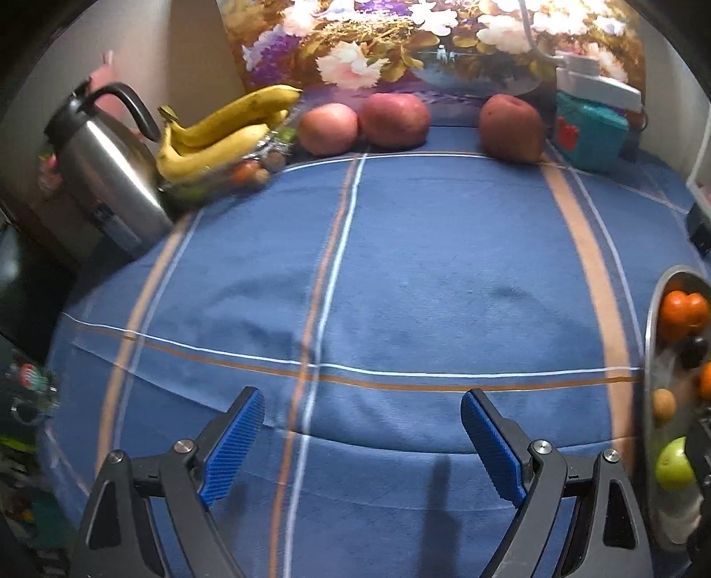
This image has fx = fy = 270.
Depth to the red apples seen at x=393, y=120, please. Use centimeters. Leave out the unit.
22.9
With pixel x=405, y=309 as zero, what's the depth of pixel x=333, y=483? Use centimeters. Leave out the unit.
-4.2
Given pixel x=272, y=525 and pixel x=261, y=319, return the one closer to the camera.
pixel x=272, y=525
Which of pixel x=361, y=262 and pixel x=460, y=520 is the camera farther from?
pixel x=361, y=262
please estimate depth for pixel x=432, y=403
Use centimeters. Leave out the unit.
14.1
